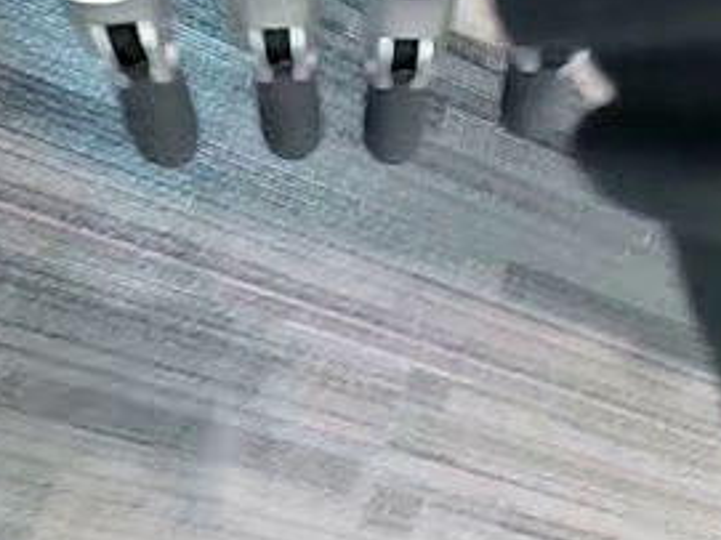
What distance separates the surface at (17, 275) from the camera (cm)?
about 54.6 centimeters
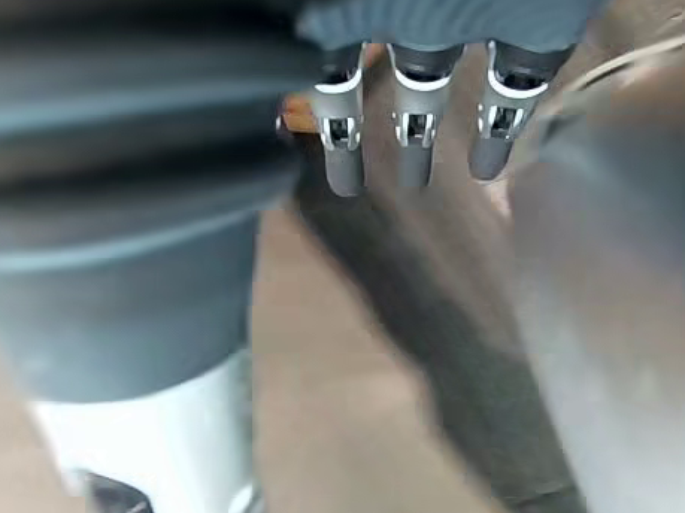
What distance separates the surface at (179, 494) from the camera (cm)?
about 8.2 centimeters
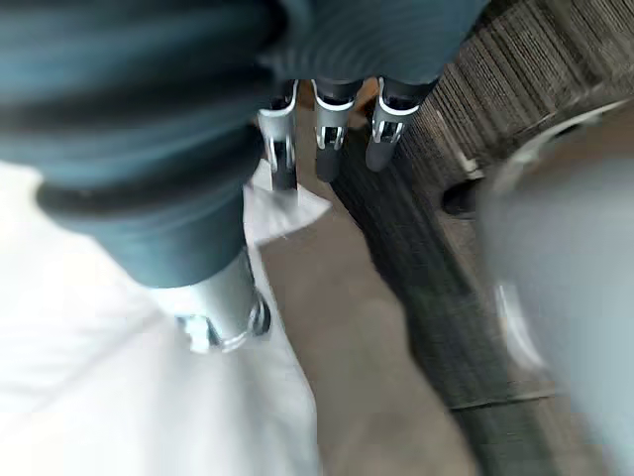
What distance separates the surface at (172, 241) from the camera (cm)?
about 8.3 centimeters
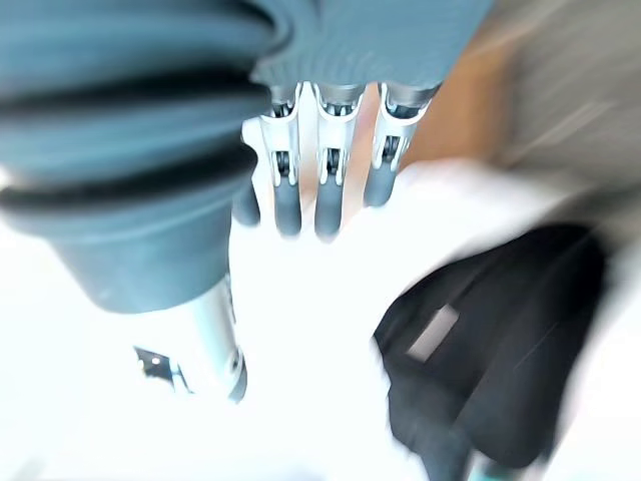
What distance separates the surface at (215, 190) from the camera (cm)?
about 6.2 centimeters
